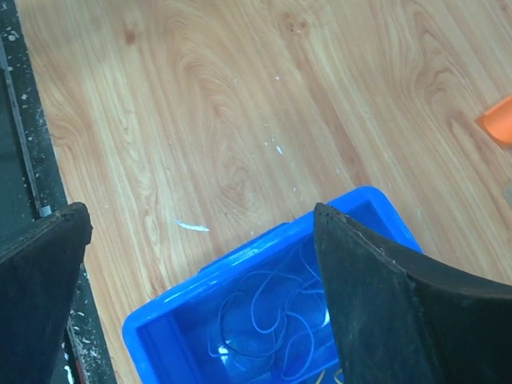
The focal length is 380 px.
The horizontal offset in the image from the tool tip to the blue bin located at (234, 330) is 2.4 centimetres to the right.
The approach-axis offset between the TCP and the blue bin is 1.9 centimetres.
